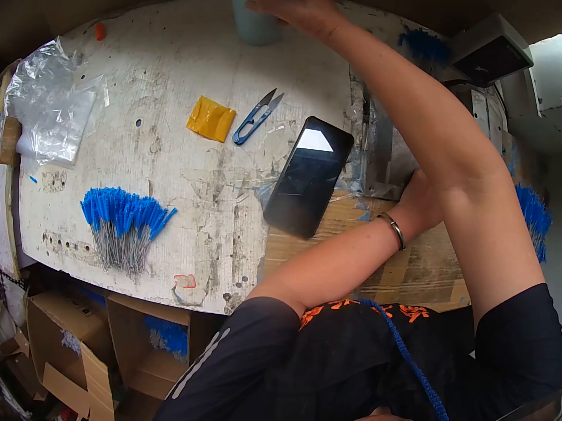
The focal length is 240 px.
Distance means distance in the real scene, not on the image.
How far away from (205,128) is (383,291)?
0.39 m

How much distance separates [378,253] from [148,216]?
33.5 cm

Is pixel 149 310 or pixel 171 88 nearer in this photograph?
pixel 171 88

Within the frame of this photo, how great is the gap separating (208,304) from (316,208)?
0.23 m

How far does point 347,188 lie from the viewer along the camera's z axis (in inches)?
13.45

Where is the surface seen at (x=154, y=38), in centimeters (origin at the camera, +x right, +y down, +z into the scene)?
(-23.5, -31.6, 30.0)

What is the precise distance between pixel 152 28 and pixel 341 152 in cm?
42.4

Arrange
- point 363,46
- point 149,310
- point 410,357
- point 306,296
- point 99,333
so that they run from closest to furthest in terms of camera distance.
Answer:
point 410,357, point 363,46, point 306,296, point 149,310, point 99,333

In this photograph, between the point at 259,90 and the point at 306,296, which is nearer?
the point at 306,296

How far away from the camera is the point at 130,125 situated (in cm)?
31.7

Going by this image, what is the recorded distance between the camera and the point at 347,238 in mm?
310

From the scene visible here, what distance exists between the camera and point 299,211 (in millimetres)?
331

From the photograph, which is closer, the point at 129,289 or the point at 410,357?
the point at 410,357

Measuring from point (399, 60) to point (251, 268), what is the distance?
331 mm

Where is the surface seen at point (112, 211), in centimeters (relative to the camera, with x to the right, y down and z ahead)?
(-25.1, 0.1, 28.7)

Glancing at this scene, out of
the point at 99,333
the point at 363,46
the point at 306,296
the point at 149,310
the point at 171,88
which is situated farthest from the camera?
the point at 99,333

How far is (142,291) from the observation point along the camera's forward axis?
34.4cm

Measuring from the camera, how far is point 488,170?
14.3 cm

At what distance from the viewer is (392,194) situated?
1.106ft

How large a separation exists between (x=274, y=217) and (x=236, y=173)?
3.31 inches

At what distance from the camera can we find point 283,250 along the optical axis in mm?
346

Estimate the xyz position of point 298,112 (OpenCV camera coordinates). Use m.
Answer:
(0.026, -0.147, 0.332)

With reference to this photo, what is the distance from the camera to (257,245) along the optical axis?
1.136 feet
